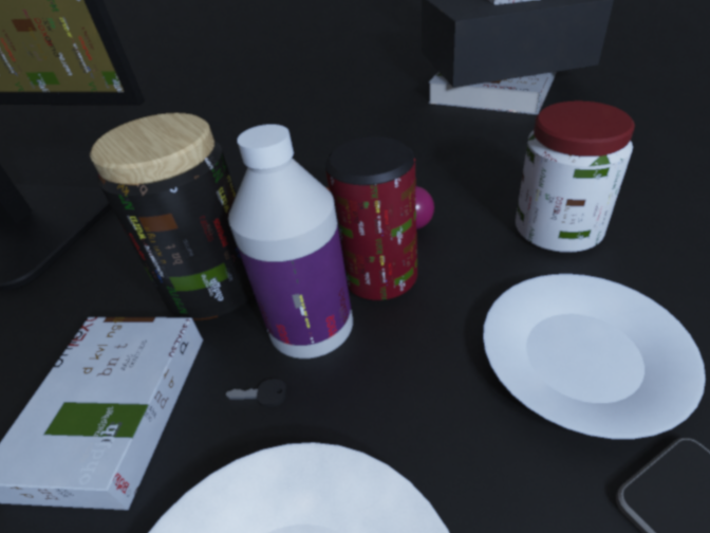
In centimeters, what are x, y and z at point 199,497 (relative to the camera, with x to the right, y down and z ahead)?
(-8.8, 13.1, 26.6)

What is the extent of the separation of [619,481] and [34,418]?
1.210 feet

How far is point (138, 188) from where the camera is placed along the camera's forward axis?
312 millimetres

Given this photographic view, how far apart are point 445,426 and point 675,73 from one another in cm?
69.8

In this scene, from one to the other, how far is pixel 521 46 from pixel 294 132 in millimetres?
333

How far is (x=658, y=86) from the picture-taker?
657 millimetres

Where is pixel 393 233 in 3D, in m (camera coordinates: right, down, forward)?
(0.029, -0.025, 0.346)

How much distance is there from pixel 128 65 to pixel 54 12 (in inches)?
2.12

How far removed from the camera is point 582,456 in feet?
0.91

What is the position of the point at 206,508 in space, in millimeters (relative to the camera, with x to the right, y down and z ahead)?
(-84, 137, 264)

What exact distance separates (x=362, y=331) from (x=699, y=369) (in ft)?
0.77

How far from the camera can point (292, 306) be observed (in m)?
0.32

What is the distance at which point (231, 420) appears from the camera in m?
0.33

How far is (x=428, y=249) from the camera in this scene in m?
0.44

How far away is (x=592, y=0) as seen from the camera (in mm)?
603

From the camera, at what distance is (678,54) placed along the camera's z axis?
2.424ft

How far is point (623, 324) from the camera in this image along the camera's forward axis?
34.0 centimetres

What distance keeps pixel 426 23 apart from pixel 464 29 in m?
0.14
